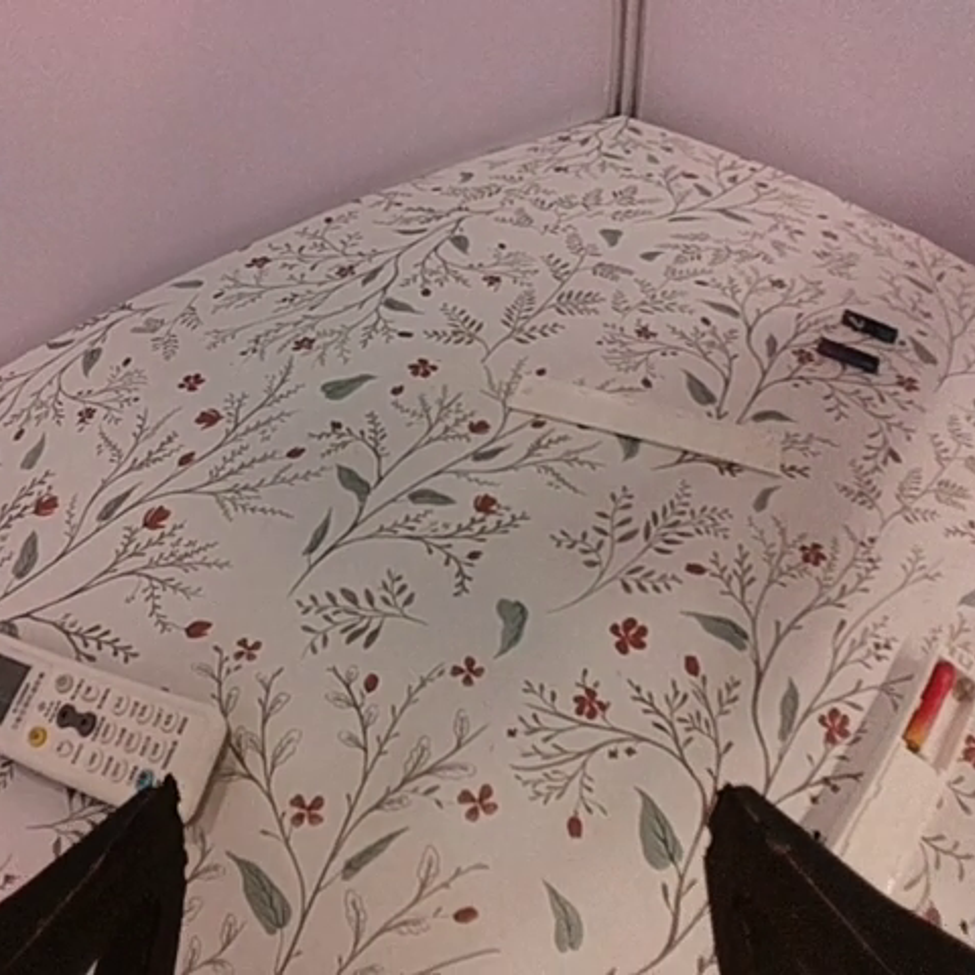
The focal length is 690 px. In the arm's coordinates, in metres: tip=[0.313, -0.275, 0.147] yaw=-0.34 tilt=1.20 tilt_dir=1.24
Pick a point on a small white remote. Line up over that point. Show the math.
Small white remote: at (90, 730)
Where the gripper would land: (458, 929)
Offset right in the picture ≈ -0.139 m
Offset up in the picture ≈ 0.059 m
Picture right, in the arm's axes = (cos(yaw), sin(yaw)) = (cos(-0.34), sin(-0.34)) = (0.943, -0.333)
Picture up, in the arm's axes = (-sin(yaw), cos(yaw)) = (0.333, 0.943)
Move = offset right · picture right + offset up · picture up = -0.139 · (0.943, -0.333) + 0.059 · (0.333, 0.943) = (-0.111, 0.102) m
Goal = tip + move = (0.313, -0.275) + (-0.111, 0.102) = (0.202, -0.173) m
Length of the move = √((-0.111)² + 0.102²) = 0.151 m
Lined up before the move (within 0.02 m)? 0.151 ≥ 0.02, so no
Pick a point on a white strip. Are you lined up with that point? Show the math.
White strip: at (754, 447)
Where the gripper would land: (458, 929)
Offset right in the picture ≈ 0.159 m
Offset up in the picture ≈ 0.220 m
Picture right, in the arm's axes = (cos(yaw), sin(yaw)) = (cos(-0.34), sin(-0.34)) = (0.943, -0.333)
Picture up, in the arm's axes = (-sin(yaw), cos(yaw)) = (0.333, 0.943)
Move = offset right · picture right + offset up · picture up = 0.159 · (0.943, -0.333) + 0.220 · (0.333, 0.943) = (0.223, 0.155) m
Goal = tip + move = (0.313, -0.275) + (0.223, 0.155) = (0.536, -0.120) m
Length of the move = √(0.223² + 0.155²) = 0.272 m
Lined up (within 0.02 m)? 0.272 ≥ 0.02, so no
